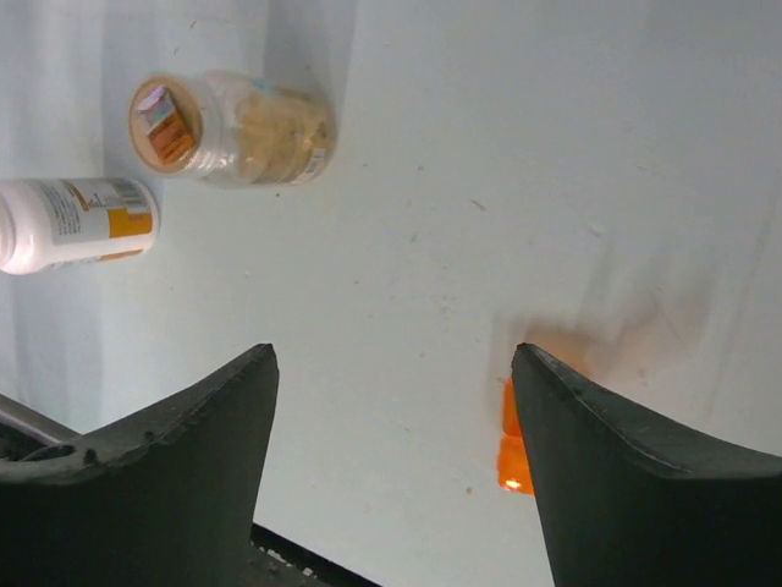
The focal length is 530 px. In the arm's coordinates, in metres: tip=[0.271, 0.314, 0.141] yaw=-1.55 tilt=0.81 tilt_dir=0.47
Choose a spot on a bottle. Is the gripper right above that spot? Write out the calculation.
Bottle: at (20, 226)
Spot straight below the gripper: (497, 291)
Offset right in the image ≈ -0.214 m
Offset up in the image ≈ 0.031 m
Image right, in the arm's axes = (cos(yaw), sin(yaw)) = (cos(-1.55), sin(-1.55)) = (0.021, -1.000)
Image up, in the arm's axes = (-sin(yaw), cos(yaw)) = (1.000, 0.021)
Move = offset right × image right + offset up × image up = -0.214 × (0.021, -1.000) + 0.031 × (1.000, 0.021) = (0.027, 0.215) m
Target = tip + move = (0.271, 0.314) + (0.027, 0.215) = (0.298, 0.529) m
Distance to move = √(0.027² + 0.215²) = 0.217 m
Lined up (within 0.02 m)? 0.217 ≥ 0.02, so no
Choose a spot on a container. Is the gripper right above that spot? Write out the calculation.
Container: at (231, 131)
Spot straight below the gripper: (497, 291)
Offset right in the image ≈ -0.089 m
Offset up in the image ≈ 0.071 m
Image right, in the arm's axes = (cos(yaw), sin(yaw)) = (cos(-1.55), sin(-1.55)) = (0.021, -1.000)
Image up, in the arm's axes = (-sin(yaw), cos(yaw)) = (1.000, 0.021)
Move = offset right × image right + offset up × image up = -0.089 × (0.021, -1.000) + 0.071 × (1.000, 0.021) = (0.069, 0.090) m
Target = tip + move = (0.271, 0.314) + (0.069, 0.090) = (0.340, 0.404) m
Distance to move = √(0.069² + 0.090²) = 0.113 m
Lined up (within 0.02 m)? 0.113 ≥ 0.02, so no
